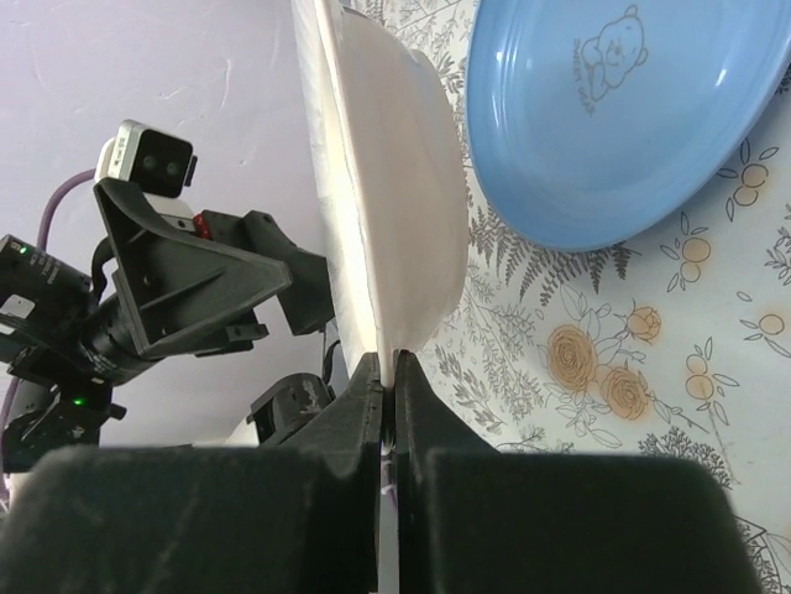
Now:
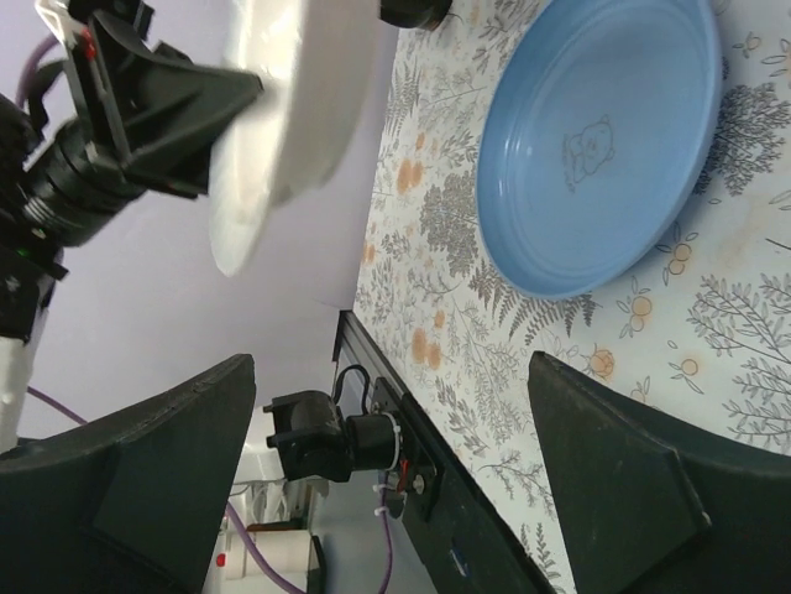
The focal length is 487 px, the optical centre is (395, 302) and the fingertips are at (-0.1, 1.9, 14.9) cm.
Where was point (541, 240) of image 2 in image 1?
[553, 177]
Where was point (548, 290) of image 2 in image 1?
[567, 238]
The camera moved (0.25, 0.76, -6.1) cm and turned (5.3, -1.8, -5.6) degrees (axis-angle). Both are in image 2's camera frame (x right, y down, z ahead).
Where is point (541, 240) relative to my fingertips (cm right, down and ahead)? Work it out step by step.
In image 1: (553, 177)
Lens distortion: small
With the camera's turn undone = (553, 177) rotated by (-5.3, 1.8, 5.6) degrees = (576, 239)
Shift in x = 576 - 541 = 35 px
Pixels from centre = 576 - 395 = 181 px
Depth = (focal length * move right - pixels from centre * move ahead) / shift = (487 * 0.25 - 181 * (-6.1)) / 35 = (121.75 - (-1104.1)) / 35 = 1225.85 / 35 = 35.0 cm
Right of the camera = (x - centre x) * depth / focal length = (541 - 395) * 35.0 / 487 = 10.5 cm
Down from the camera = (y - centre y) * depth / focal length = (240 - 302) * 35.0 / 487 = -4.5 cm
Offset = (right, down, depth) - fingertips = (10.5, -4.5, 35.0) - (-0.1, 1.9, 14.9) = (10.6, -6.4, 20.1) cm
If I closed now, would that point be between the fingertips? no
